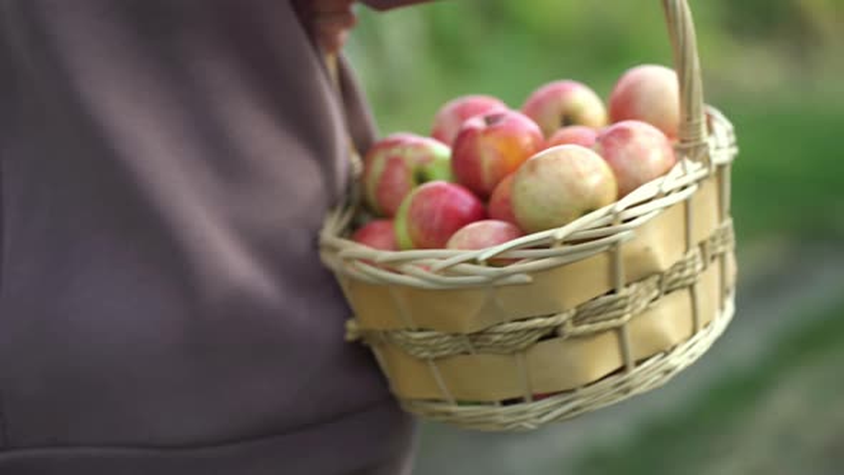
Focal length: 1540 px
- spatial distance the woven basket base located at (582, 395) to the apple located at (561, 188) (inches): 5.3
- real-world larger the woven basket base/the apple located at (561, 188): woven basket base
